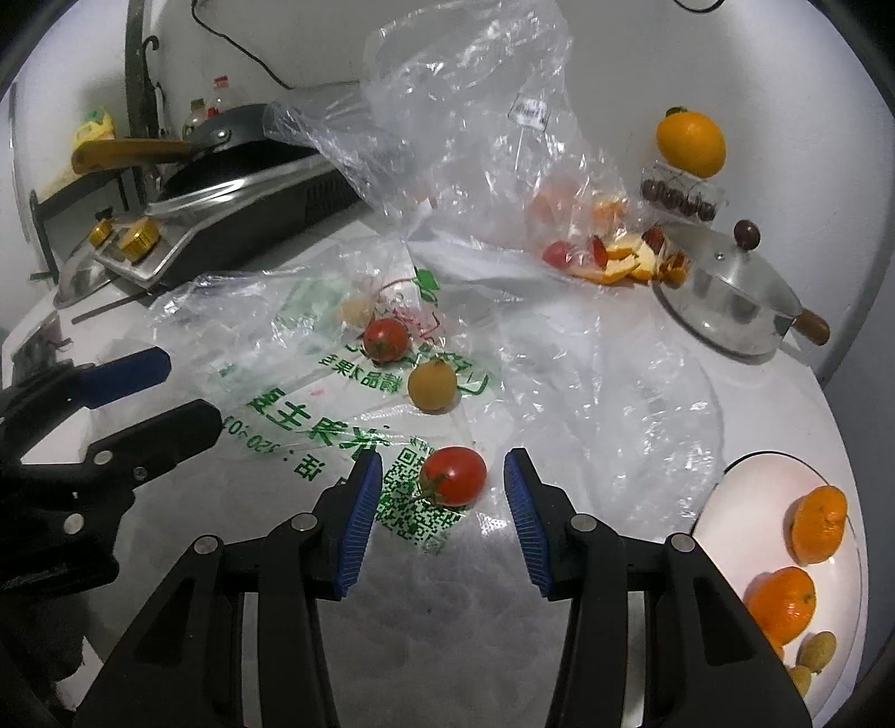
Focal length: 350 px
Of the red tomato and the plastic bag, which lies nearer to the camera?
The red tomato.
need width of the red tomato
2.8cm.
